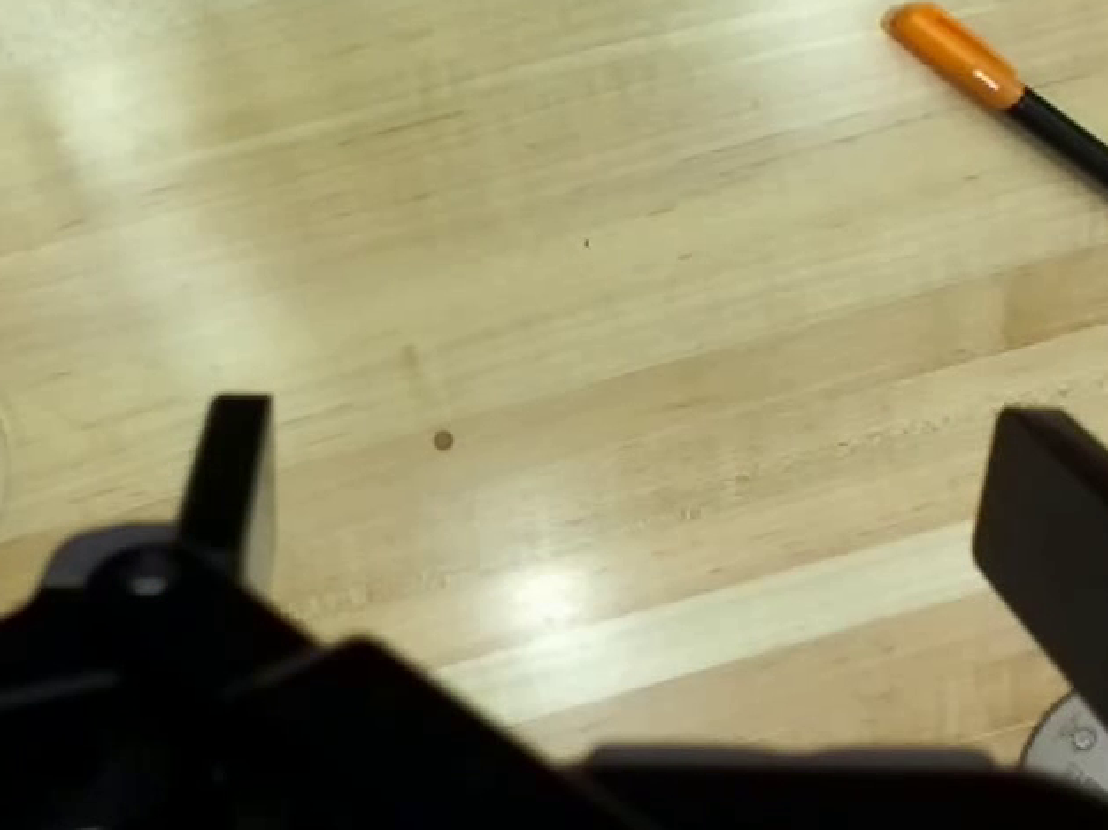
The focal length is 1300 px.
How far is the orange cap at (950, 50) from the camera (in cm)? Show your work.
Real size ≈ 4.3 cm
Endpoints: (897, 8), (1015, 101)
Size in pixels = sqrt((1015 - 897)^2 + (101 - 8)^2) = 150 px
Depth = focal length * real size / size in pixels = 1300 * 4.3 / 150 = 37.3 cm
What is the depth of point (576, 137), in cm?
36.9
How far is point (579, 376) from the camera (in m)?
0.39
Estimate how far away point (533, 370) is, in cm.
38.3
